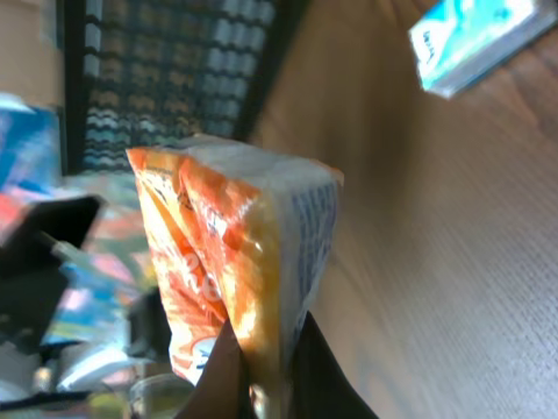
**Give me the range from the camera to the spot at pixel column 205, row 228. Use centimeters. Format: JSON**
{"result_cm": 7.5}

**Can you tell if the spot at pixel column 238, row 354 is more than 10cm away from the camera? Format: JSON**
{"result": false}

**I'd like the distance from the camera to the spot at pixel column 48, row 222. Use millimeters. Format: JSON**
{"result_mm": 356}

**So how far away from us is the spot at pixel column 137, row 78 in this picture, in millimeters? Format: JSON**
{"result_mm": 451}

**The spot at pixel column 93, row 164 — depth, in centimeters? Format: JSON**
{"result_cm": 53.3}

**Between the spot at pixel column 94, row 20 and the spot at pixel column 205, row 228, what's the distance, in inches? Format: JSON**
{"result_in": 16.0}

